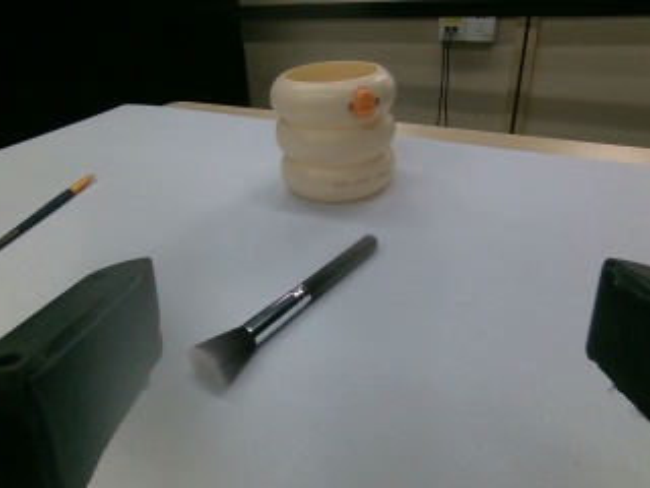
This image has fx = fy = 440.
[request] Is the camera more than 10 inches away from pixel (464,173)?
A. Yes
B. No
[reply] A
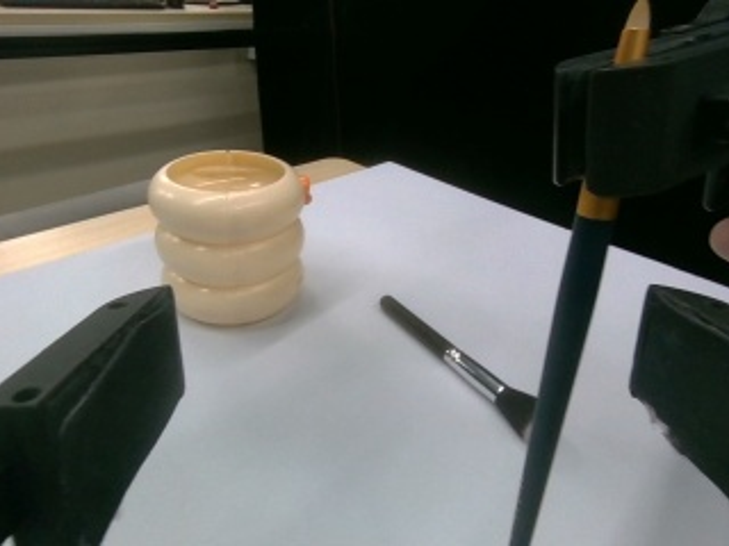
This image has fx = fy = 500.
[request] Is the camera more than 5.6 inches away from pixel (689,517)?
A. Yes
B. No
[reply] A
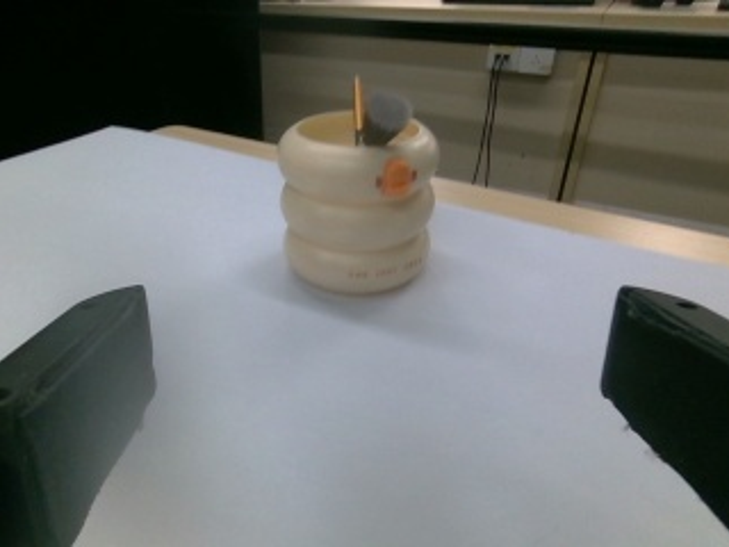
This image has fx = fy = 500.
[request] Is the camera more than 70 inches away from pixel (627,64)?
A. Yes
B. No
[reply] B
